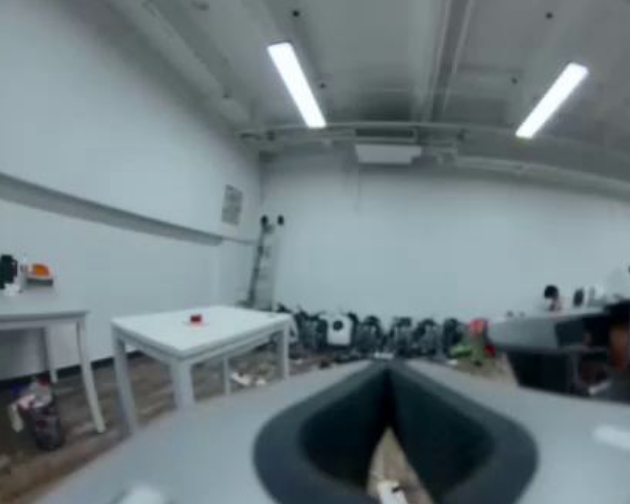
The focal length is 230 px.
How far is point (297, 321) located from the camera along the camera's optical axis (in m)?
3.417

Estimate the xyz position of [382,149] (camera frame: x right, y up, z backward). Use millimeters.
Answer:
(904, 1477, -3064)

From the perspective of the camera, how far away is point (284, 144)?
12.919 feet

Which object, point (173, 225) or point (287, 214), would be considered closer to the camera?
point (173, 225)

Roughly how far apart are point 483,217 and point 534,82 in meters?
2.179

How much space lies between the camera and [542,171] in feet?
8.133

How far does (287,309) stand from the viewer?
3.807 m

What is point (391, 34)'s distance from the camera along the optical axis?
1780 mm

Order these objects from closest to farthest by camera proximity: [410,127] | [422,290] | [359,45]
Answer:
[359,45], [410,127], [422,290]

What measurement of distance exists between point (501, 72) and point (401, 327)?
362.4 centimetres

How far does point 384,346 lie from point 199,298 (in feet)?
8.362

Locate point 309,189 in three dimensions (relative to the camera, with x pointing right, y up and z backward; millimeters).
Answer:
(-115, 1054, -3990)

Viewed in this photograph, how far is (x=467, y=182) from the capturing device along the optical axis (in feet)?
10.443

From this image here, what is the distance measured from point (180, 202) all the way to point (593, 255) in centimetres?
651.6

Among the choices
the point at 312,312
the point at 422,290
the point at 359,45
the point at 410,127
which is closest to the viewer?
the point at 359,45

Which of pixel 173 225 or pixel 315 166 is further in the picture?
pixel 315 166

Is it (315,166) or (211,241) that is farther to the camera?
(315,166)

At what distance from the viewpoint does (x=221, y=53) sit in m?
2.181

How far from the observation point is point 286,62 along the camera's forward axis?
5.847 ft

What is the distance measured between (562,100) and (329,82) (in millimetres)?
2693

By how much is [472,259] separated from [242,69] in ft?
13.534

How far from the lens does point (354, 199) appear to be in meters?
3.735

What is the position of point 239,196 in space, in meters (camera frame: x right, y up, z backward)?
(-1.210, 0.868, -3.760)
